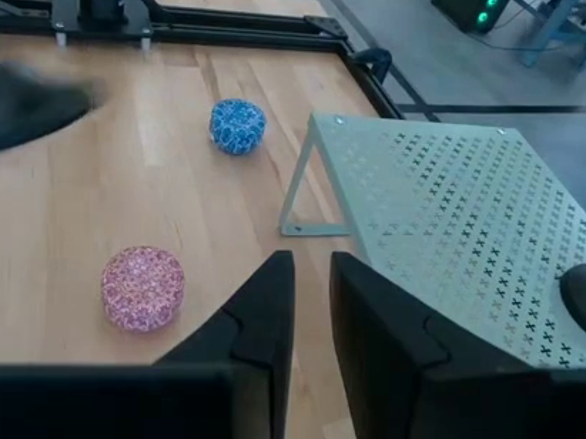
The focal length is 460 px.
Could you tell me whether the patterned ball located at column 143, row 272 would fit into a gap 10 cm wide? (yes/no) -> Yes.
